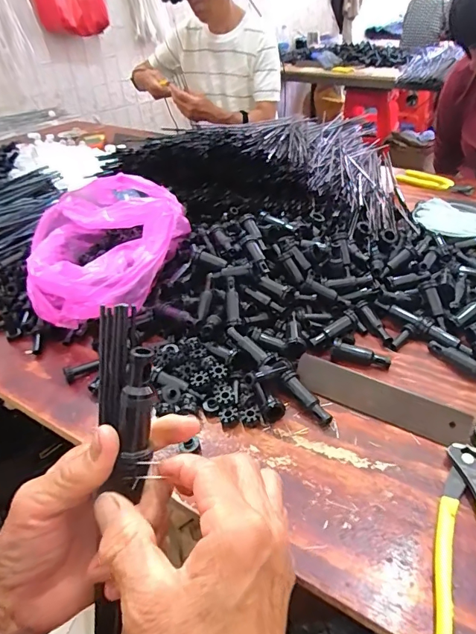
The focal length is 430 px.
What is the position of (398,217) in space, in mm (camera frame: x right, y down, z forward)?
(290, -179, 740)

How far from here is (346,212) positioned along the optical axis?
0.662m

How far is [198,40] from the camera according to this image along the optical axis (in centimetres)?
141.2

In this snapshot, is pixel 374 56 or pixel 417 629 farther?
pixel 374 56

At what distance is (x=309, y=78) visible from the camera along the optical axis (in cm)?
199.7

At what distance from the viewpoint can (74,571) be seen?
10.35 inches

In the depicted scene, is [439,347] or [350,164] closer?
[439,347]

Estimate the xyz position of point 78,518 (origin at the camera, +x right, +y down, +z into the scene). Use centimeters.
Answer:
(-9.3, 11.8, 27.0)

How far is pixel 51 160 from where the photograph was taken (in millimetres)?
1069

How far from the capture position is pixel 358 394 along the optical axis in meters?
0.439

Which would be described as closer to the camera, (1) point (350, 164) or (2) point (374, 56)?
(1) point (350, 164)

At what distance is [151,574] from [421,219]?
666 mm

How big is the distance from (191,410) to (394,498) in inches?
7.98

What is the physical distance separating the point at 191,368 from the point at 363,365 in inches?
7.54

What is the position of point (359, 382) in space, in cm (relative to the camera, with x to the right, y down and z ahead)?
(12.7, 6.8, 44.2)

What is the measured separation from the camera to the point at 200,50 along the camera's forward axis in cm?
142.4

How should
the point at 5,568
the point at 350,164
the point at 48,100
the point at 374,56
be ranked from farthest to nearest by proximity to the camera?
1. the point at 374,56
2. the point at 48,100
3. the point at 350,164
4. the point at 5,568

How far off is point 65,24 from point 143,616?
1783mm

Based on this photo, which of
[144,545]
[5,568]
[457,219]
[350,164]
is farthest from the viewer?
[350,164]

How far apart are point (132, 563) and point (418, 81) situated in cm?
202.8

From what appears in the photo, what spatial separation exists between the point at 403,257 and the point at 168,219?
1.050 ft

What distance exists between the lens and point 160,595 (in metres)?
0.196

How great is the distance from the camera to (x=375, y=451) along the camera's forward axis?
0.396 meters
